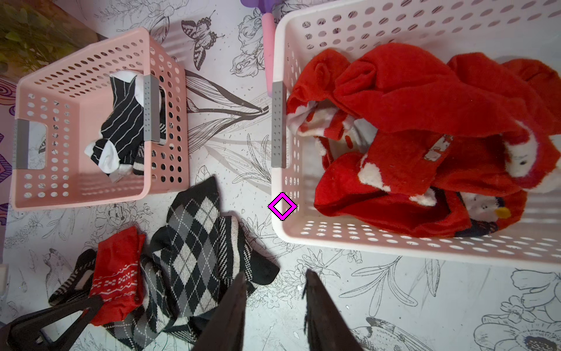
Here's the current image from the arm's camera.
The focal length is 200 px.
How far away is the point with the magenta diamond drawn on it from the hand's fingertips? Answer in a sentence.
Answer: The point with the magenta diamond drawn on it lies roughly 3.6 inches from the fingertips.
